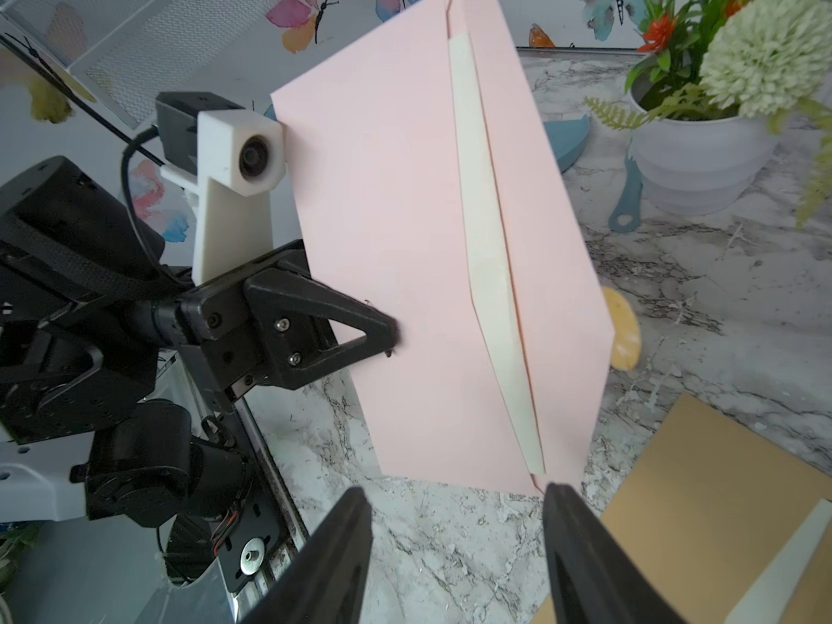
how far to strafe and how far to raise or lower to aim at the flower pot @ (702, 157)
Answer in m. Return JSON. Count right and down as positive.
=> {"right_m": 0.206, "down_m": -0.065}
Is the flower pot @ (702, 157) beyond where the jaws end up after a 0.33 metres advance along their pointing direction? Return JSON.
=> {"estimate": false}
